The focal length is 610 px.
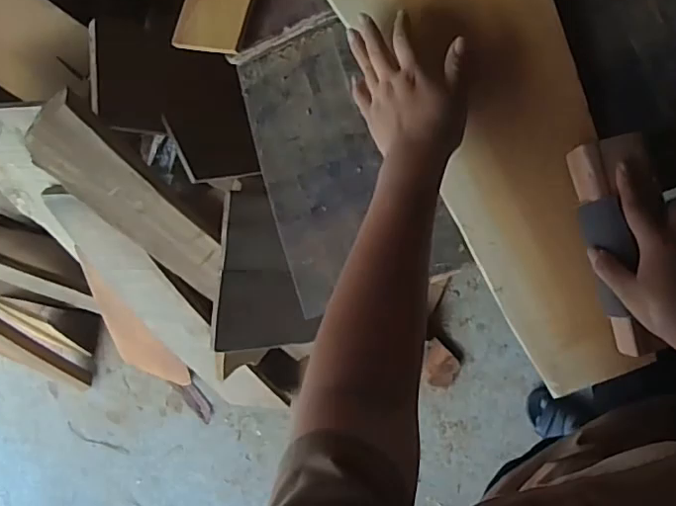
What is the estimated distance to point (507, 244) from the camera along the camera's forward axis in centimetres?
51.1

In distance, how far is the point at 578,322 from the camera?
1.631 ft

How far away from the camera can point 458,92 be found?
476 millimetres

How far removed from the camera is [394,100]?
483 millimetres

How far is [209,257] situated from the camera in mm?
1026

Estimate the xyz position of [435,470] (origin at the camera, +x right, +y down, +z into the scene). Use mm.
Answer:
(202, 499, 1321)

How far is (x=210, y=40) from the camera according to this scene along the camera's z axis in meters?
0.604

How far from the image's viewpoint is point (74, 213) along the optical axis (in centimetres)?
99.4

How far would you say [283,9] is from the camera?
590 millimetres

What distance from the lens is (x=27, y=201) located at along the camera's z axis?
3.547ft

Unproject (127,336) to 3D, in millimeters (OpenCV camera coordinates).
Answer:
(-503, 198, 1368)

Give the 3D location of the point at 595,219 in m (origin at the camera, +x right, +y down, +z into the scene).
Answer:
(0.206, -0.026, 0.459)
